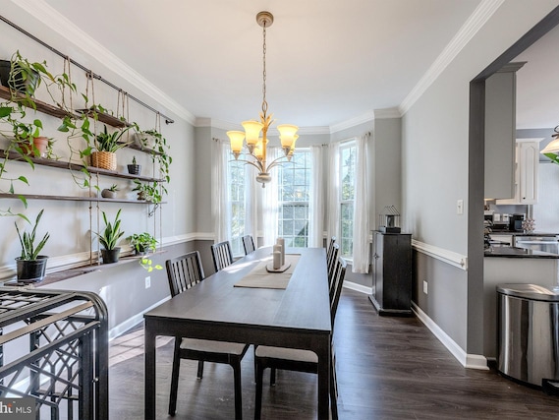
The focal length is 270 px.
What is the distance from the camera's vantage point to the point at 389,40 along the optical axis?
229 centimetres

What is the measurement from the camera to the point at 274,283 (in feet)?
6.25

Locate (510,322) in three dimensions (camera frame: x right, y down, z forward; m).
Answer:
(1.74, 0.85, 2.02)

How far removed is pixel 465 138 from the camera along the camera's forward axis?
220cm

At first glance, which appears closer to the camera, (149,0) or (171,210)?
(149,0)

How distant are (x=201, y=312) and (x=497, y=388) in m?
2.18

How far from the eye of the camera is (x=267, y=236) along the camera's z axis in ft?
15.1

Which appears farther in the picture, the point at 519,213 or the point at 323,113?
the point at 519,213

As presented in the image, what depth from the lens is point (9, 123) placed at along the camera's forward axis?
176 cm

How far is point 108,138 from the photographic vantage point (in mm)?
2419

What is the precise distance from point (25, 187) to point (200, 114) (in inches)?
105

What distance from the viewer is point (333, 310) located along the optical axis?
156 centimetres

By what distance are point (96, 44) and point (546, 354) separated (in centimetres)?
430

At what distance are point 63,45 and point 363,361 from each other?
11.5 ft

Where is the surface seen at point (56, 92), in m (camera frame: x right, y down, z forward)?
(-1.71, -0.89, 2.09)

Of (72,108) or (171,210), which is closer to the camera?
(72,108)

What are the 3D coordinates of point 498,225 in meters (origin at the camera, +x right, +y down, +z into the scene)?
(3.69, 0.27, 4.52)

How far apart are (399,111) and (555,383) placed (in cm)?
322

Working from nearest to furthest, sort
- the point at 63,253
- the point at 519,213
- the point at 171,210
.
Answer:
the point at 63,253, the point at 171,210, the point at 519,213

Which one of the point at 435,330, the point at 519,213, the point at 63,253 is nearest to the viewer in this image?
the point at 63,253

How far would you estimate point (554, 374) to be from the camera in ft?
6.21

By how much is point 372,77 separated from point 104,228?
3125 mm

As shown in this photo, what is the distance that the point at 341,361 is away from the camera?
2258 millimetres
